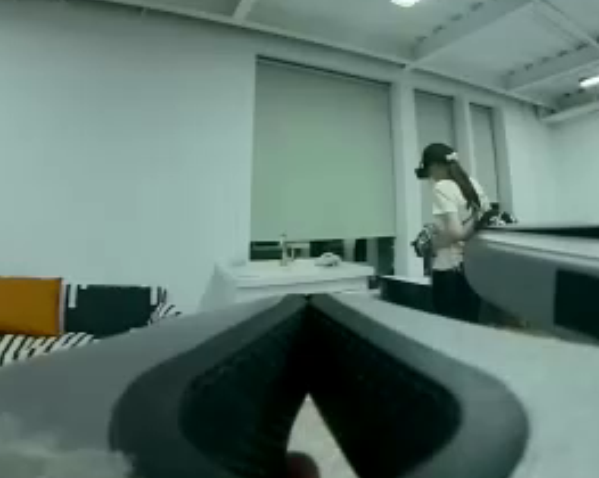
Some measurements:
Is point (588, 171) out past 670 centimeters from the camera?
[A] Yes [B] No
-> [B]
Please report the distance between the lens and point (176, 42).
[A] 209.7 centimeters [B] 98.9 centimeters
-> [A]
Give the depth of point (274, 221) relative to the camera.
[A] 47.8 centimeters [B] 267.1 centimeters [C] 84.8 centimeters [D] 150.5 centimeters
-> [B]
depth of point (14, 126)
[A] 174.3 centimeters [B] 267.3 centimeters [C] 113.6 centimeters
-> [A]
